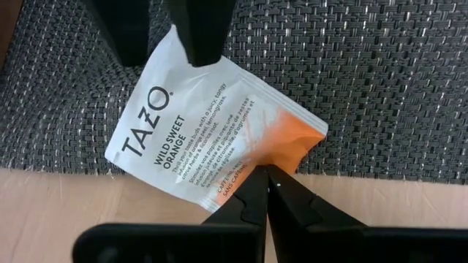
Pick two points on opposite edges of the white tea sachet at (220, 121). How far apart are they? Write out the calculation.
Real span ~ 7.0 cm
Edge pixels: (174, 196), (251, 73)
Span in pixels = sqrt((251 - 174)**2 + (196 - 73)**2) = 145 px
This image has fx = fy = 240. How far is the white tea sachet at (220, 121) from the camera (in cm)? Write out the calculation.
Depth = focal length * real span / span in pixels = 240 * 7.0 / 145 = 11.6 cm
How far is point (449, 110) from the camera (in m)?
0.110
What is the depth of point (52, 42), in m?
0.141
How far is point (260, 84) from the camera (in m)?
0.109
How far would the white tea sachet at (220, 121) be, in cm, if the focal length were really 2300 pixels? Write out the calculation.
Depth = focal length * real span / span in pixels = 2300 * 7.0 / 145 = 111.0 cm
